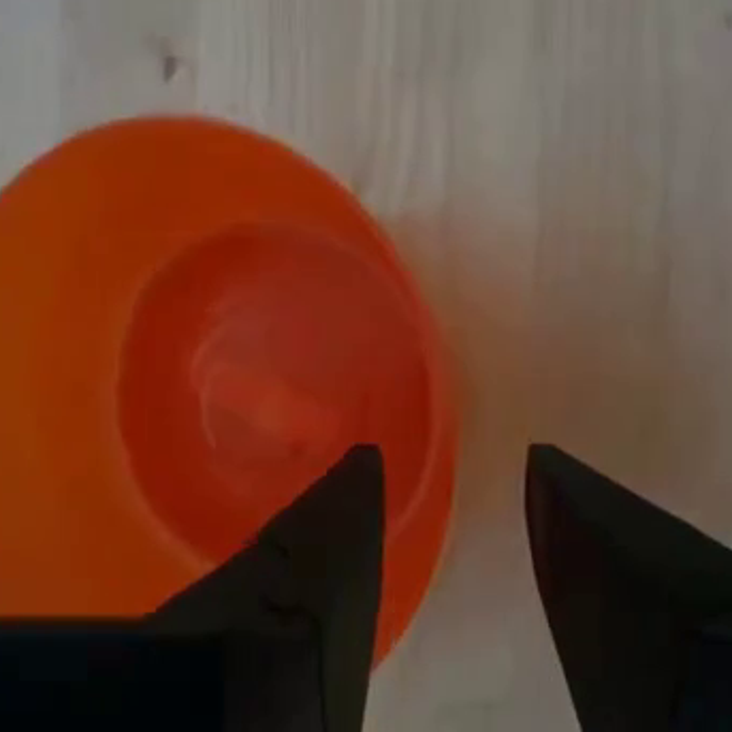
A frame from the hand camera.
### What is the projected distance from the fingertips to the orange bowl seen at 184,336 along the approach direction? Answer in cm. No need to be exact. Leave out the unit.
6

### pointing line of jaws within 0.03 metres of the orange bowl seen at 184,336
Nope

